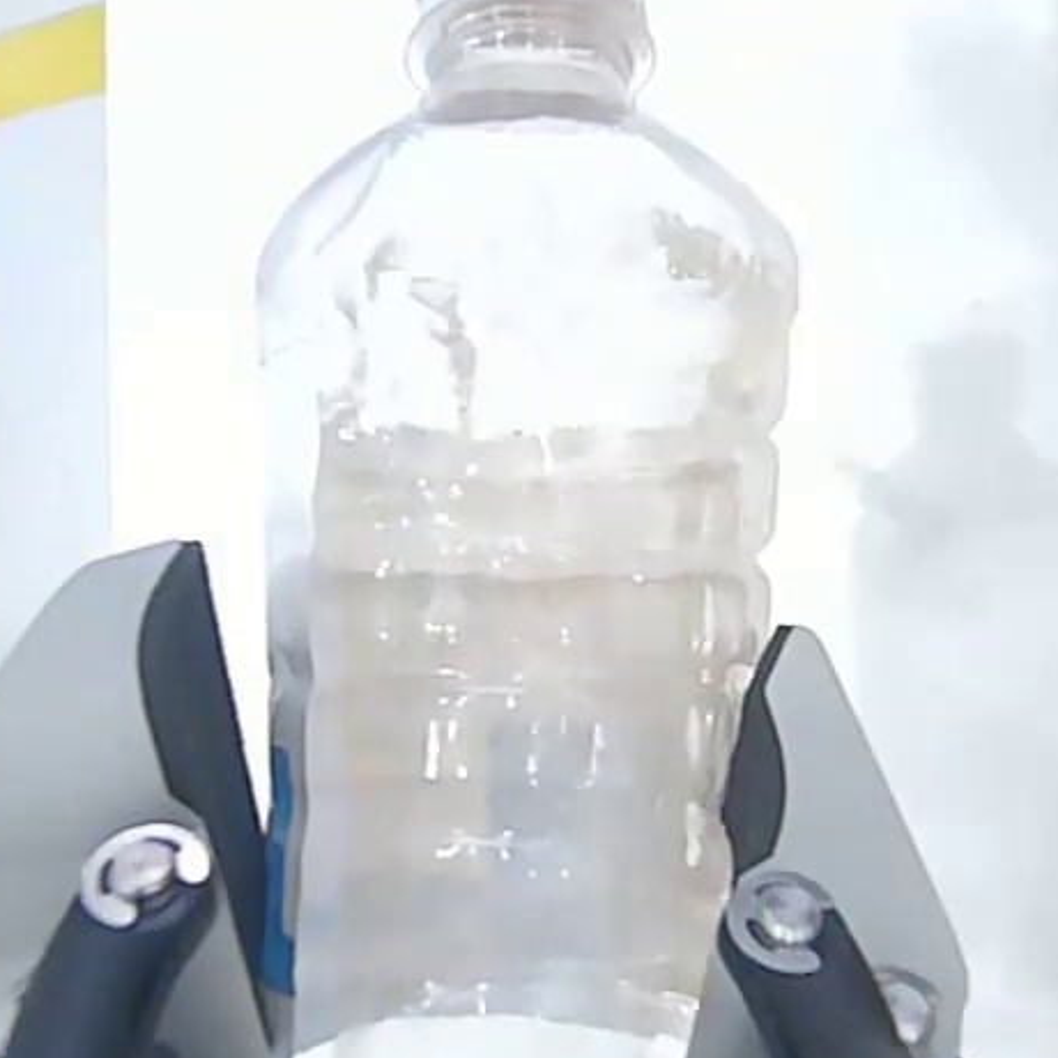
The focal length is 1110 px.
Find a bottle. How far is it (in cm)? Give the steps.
Location: (527, 316)
Edges: (270, 600), (764, 600)
Apparent span = 764 - 270 = 494 px
True span: about 5.3 cm
Distance = focal length * true span / apparent span = 1110 * 5.3 / 494 = 11.9 cm
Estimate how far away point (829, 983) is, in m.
0.090
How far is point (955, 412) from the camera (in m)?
0.336
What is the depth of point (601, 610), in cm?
11.4
